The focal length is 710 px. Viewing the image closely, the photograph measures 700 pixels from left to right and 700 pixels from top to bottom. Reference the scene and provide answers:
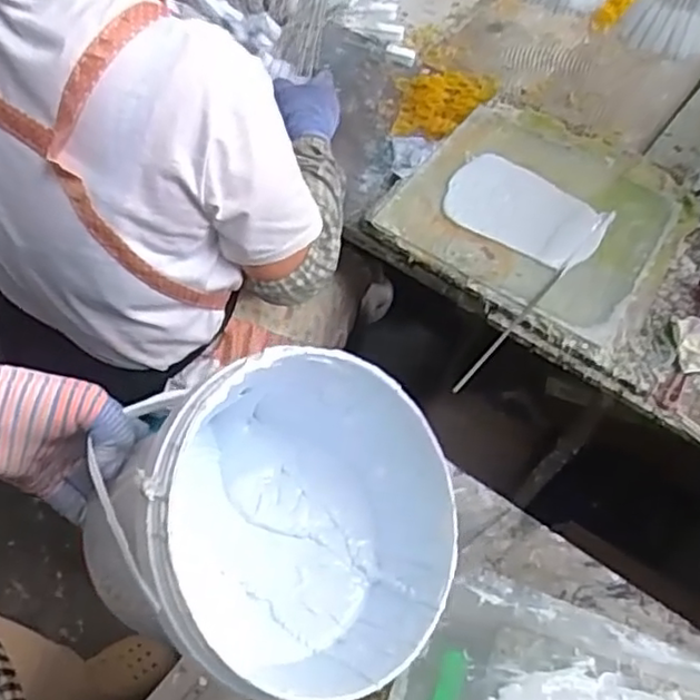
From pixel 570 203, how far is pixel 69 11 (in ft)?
2.249

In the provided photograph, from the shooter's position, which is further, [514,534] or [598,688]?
[514,534]

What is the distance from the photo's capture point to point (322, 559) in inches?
19.08

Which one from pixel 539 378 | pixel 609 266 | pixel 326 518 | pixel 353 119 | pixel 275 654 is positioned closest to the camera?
pixel 275 654

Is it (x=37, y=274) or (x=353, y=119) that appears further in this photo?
(x=353, y=119)

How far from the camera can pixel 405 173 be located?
40.73 inches

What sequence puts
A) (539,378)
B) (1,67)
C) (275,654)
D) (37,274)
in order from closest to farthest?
(275,654), (1,67), (37,274), (539,378)

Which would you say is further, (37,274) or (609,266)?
(609,266)

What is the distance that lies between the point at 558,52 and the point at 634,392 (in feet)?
2.151

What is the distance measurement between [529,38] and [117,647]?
125.9 cm

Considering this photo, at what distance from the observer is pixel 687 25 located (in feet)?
2.889

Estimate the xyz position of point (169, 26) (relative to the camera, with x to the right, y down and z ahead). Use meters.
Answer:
(-0.145, -0.259, 0.583)

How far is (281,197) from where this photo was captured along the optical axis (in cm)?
67.7

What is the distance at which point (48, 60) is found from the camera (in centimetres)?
58.7

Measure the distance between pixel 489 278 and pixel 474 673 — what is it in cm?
52.4

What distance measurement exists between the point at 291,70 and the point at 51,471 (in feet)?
2.176

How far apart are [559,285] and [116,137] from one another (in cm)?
58.0

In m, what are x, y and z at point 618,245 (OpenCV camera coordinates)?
(0.360, -0.139, 0.978)

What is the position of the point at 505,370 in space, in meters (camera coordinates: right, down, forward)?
(0.281, 0.038, 1.289)

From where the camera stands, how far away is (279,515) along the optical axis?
49.8 centimetres

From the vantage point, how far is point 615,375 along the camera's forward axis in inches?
34.17

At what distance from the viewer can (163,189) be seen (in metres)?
0.618

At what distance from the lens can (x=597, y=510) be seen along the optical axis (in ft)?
3.902
